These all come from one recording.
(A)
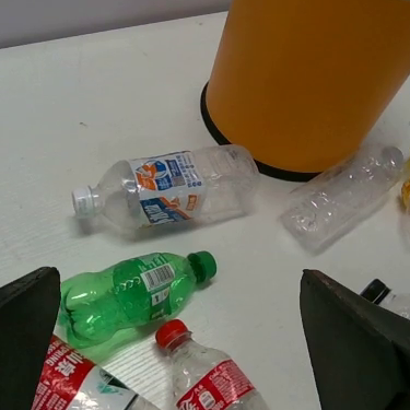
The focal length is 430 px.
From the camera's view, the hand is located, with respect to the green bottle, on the right.
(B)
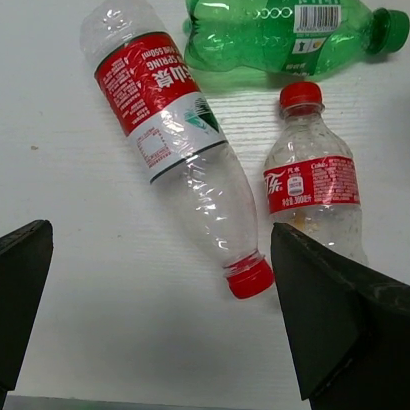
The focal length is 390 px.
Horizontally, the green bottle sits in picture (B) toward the right.
